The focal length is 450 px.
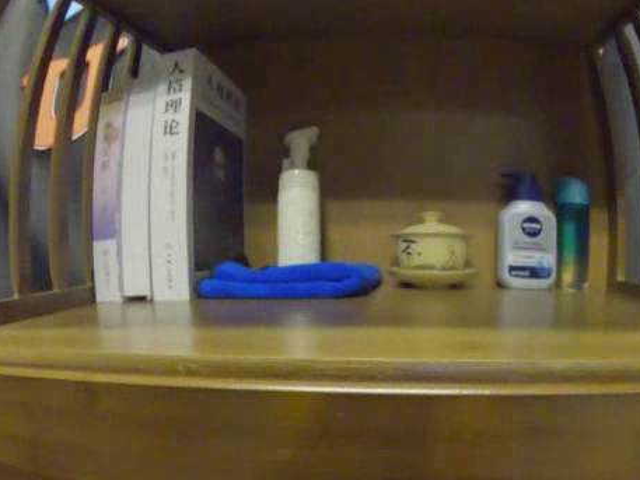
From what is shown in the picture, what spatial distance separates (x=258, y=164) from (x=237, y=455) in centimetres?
43.7

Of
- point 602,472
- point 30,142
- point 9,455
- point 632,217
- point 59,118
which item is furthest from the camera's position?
point 632,217

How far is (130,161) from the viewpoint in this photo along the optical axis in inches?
15.08

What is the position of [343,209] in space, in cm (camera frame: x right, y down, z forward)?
(2.6, -4.1, 51.0)

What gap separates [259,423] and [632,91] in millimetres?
490

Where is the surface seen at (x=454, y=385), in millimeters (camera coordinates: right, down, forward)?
(43, 52, 133)

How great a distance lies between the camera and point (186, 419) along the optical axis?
0.470ft

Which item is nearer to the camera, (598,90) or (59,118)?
(59,118)

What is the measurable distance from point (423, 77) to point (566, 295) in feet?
1.089

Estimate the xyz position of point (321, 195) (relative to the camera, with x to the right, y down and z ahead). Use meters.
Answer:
(0.001, -0.060, 0.515)

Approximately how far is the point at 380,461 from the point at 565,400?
0.221 feet

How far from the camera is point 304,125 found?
0.525 m

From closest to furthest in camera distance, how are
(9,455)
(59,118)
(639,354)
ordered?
(639,354) → (9,455) → (59,118)

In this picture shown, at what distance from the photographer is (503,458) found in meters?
0.124

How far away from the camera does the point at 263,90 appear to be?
537mm

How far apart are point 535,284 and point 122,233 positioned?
40.6 cm

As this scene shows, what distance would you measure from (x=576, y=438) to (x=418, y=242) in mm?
306

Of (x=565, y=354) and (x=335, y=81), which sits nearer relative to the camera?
(x=565, y=354)

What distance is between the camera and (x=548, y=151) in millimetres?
473

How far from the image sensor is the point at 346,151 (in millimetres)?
514

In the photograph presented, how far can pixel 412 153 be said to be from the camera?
50.2 centimetres

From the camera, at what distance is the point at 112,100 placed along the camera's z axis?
395 millimetres

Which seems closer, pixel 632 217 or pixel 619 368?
pixel 619 368
